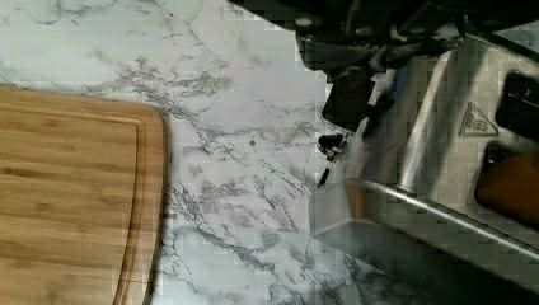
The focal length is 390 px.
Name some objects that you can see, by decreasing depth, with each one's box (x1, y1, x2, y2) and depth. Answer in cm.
wooden cutting board: [0, 86, 165, 305], 37.0 cm
stainless steel toaster: [310, 37, 539, 304], 21.7 cm

